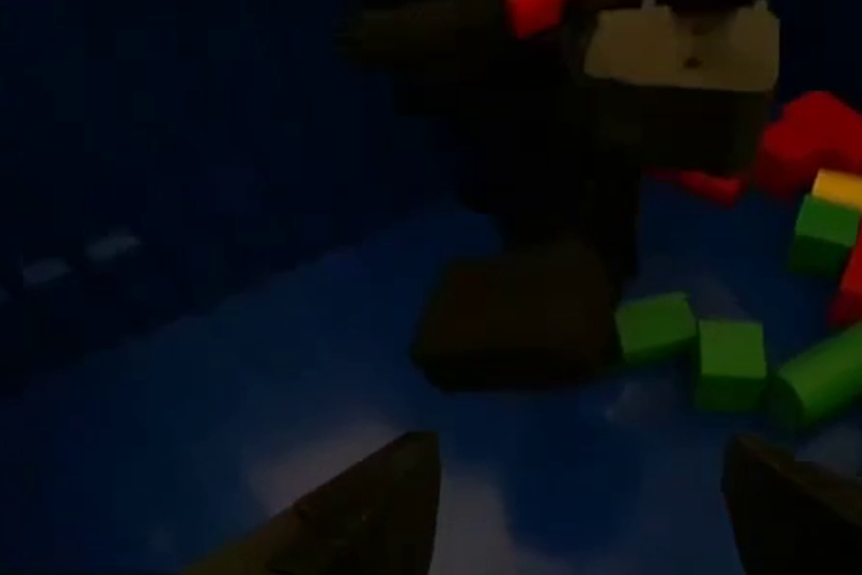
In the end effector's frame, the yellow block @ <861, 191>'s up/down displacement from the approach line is 0.7 inches up.
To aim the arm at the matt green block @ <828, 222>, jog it 5.8 inches to the right and 0.1 inches up.
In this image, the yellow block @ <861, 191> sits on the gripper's right.
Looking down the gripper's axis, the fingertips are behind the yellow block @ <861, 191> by 9.7 inches.
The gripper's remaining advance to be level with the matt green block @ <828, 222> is 9.1 inches.
